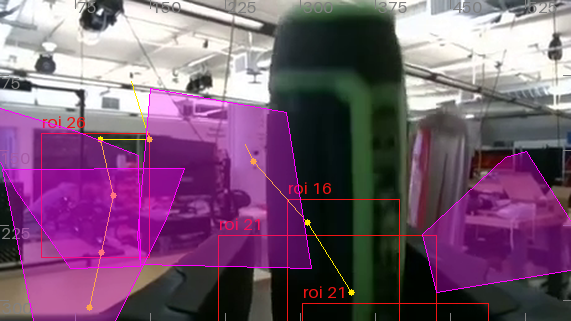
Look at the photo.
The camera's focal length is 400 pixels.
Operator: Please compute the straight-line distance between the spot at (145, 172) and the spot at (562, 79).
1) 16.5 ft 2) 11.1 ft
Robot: 1) 16.5 ft
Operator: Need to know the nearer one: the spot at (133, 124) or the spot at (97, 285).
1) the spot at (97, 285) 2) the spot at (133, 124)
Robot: 1) the spot at (97, 285)
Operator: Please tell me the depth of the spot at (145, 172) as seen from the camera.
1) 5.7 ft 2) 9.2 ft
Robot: 2) 9.2 ft
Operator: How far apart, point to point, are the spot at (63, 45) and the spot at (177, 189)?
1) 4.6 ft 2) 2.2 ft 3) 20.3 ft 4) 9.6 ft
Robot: 4) 9.6 ft
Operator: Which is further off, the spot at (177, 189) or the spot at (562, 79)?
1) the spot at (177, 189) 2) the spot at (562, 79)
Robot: 2) the spot at (562, 79)
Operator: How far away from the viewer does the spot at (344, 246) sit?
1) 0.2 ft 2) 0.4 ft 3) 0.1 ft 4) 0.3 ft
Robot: 4) 0.3 ft
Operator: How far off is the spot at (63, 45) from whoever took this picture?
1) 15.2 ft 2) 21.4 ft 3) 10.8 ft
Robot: 1) 15.2 ft
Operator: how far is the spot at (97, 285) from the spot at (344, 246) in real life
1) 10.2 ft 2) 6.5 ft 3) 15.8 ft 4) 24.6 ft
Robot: 2) 6.5 ft
